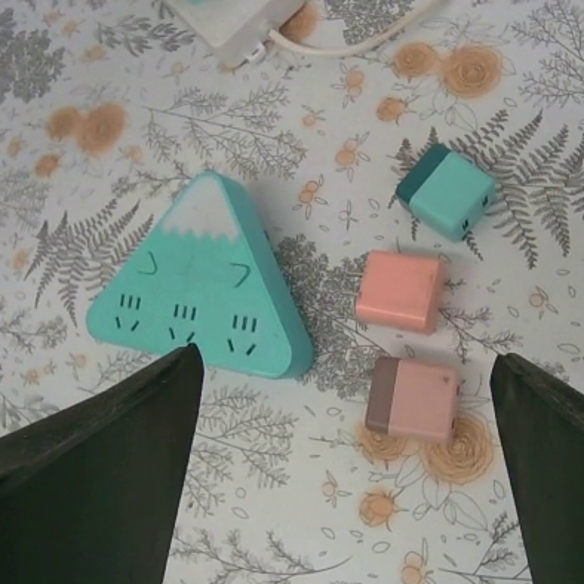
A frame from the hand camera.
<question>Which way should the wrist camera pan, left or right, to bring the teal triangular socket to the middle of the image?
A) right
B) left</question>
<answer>B) left</answer>
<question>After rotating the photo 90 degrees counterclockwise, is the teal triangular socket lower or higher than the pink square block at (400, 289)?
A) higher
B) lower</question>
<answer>B) lower</answer>
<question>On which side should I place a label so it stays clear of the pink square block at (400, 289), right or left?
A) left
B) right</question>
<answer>A) left</answer>
